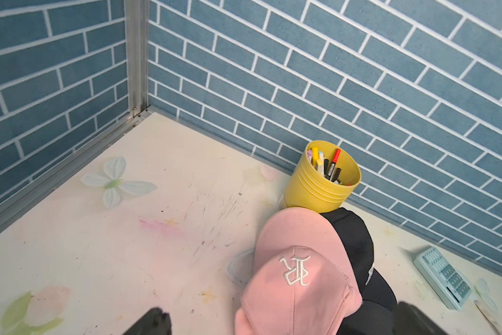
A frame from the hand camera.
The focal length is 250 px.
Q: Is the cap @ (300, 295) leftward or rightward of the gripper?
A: Right
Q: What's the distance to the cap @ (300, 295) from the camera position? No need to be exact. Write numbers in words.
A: Thirty-two centimetres
